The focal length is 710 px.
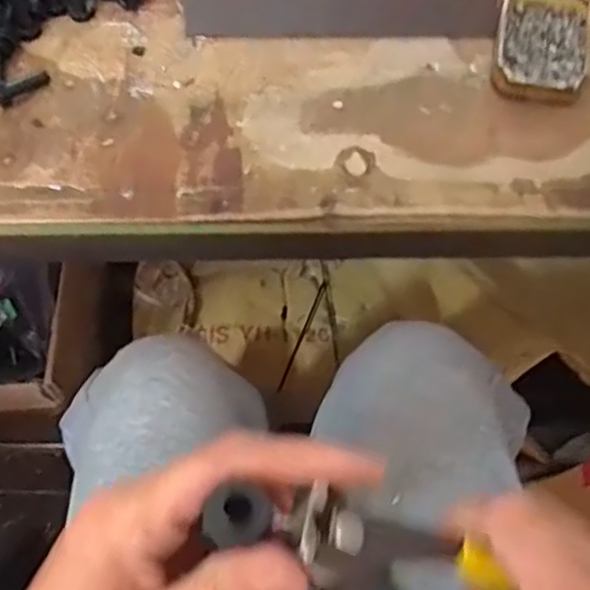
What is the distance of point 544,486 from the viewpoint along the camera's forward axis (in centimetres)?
93.6

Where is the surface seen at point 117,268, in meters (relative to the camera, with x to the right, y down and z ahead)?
(-0.328, -0.048, 1.314)

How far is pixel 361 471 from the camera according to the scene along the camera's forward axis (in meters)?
0.220

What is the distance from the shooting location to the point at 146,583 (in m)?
0.216

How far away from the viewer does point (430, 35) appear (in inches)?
19.86

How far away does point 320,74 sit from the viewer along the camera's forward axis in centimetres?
48.7

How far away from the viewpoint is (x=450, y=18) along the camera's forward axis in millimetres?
500

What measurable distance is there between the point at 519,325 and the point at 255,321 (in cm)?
51.3

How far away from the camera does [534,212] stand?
1.394 feet

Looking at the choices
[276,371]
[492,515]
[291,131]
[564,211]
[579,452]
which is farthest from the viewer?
[276,371]

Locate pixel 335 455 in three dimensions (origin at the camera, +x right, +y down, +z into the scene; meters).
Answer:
(0.013, 0.050, 0.221)

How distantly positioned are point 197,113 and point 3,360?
2.151 feet

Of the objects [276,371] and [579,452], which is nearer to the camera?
[579,452]

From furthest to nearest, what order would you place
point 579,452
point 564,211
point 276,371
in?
1. point 276,371
2. point 579,452
3. point 564,211

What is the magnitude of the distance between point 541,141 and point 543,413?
694 millimetres

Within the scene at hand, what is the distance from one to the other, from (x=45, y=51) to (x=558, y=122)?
35.7 cm

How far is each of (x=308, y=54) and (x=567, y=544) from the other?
38.0cm

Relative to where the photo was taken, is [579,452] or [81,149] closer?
[81,149]

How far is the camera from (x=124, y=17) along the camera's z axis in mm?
519

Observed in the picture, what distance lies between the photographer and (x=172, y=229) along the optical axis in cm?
44.1

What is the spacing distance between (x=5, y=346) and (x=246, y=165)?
2.233 feet

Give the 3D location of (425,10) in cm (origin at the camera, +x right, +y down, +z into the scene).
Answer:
(9.3, -20.3, 50.2)

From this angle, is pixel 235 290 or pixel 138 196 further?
pixel 235 290
